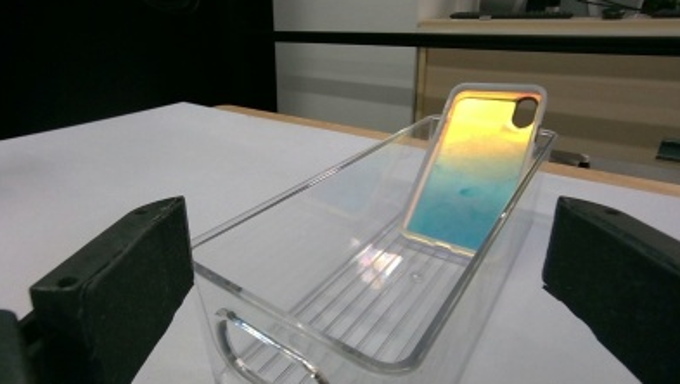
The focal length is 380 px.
(1) How far away from the viewer does the spot at pixel <429, 187> sit (cm)? Reply in plain English.
Solution: The distance from the camera to the spot at pixel <429, 187> comes out to 29.0 centimetres.
(2) In this picture, how far from the camera is the tray @ <314, 239> (cm)? Reply in plain English.
Solution: The z-distance from the camera to the tray @ <314, 239> is 22.4 centimetres.
(3) Camera distance of the case @ <476, 172> (cm)? Reply in plain English.
Solution: The range from the camera to the case @ <476, 172> is 28.1 centimetres.
(4) What's the depth to the spot at pixel <429, 66> (cm)? Reply in plain English.
Solution: Looking through the camera, the spot at pixel <429, 66> is about 146.1 centimetres away.
(5) closest to cam between the spot at pixel <653, 4> and the spot at pixel <191, 147>? Reply in plain English.
Solution: Comparing the spot at pixel <653, 4> and the spot at pixel <191, 147>, the smaller distance from the camera belongs to the spot at pixel <191, 147>.
(6) I need to know which is nearer the camera, the spot at pixel <663, 4> or the spot at pixel <509, 339>. Reply in plain English.
Solution: In this photo, of the spot at pixel <663, 4> and the spot at pixel <509, 339>, the one closer to the camera is the spot at pixel <509, 339>.
